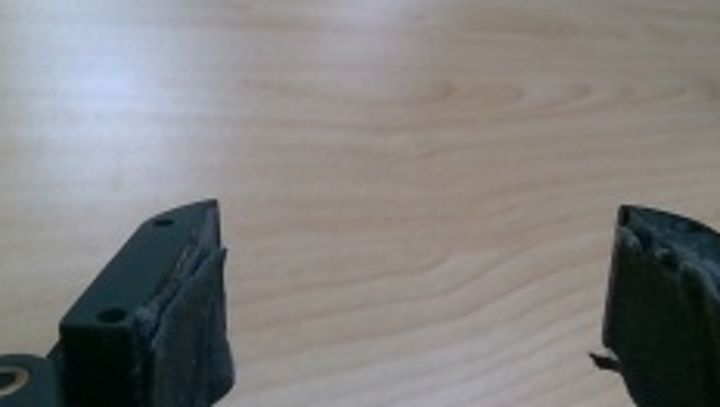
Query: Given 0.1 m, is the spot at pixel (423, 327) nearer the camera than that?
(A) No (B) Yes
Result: A
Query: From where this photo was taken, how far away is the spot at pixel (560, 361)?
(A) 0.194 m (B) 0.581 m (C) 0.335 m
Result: A
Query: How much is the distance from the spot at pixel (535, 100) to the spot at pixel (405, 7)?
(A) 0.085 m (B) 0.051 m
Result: A
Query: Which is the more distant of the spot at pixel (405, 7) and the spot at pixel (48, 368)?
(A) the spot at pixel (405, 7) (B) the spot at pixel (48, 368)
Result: A
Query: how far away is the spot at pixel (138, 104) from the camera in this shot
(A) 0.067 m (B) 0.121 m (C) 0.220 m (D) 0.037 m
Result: C
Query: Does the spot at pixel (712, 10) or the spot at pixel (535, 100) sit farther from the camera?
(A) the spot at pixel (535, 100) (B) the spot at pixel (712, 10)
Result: B
